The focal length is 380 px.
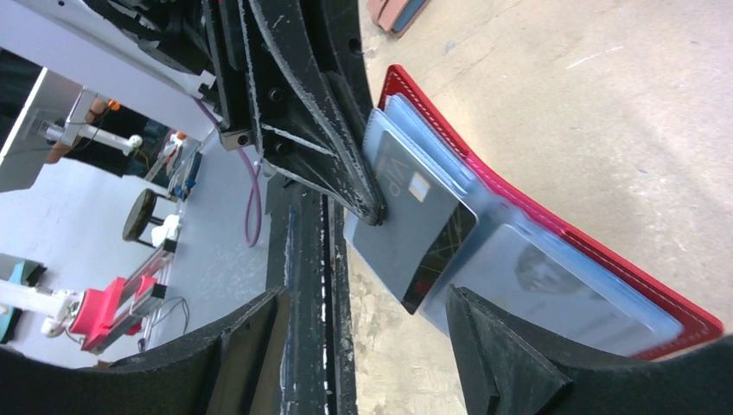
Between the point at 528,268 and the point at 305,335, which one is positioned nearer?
the point at 528,268

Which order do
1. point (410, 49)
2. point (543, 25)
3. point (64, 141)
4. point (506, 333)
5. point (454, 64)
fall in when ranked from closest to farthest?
1. point (506, 333)
2. point (543, 25)
3. point (454, 64)
4. point (410, 49)
5. point (64, 141)

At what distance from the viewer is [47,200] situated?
91.85 inches

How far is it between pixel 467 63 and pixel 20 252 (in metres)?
2.846

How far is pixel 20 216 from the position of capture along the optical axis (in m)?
2.229

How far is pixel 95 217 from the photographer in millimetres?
2463

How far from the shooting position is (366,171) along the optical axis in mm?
167

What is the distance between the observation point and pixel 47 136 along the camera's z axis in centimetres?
108.7

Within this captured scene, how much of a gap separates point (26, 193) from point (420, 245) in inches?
119.09

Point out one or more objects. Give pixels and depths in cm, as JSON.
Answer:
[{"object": "grey credit card", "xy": [416, 234], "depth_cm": 16.1}]

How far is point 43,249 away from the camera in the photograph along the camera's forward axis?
2245 mm

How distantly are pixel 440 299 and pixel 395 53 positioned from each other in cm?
38.4

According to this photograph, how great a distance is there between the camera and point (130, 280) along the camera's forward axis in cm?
92.3

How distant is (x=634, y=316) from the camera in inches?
4.58

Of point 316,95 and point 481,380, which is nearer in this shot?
point 481,380

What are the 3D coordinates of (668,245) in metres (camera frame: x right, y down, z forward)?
(0.156, 0.018, 0.195)

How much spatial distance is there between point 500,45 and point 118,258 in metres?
2.826

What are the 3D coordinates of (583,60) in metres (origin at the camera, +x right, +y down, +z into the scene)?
(0.154, -0.110, 0.271)
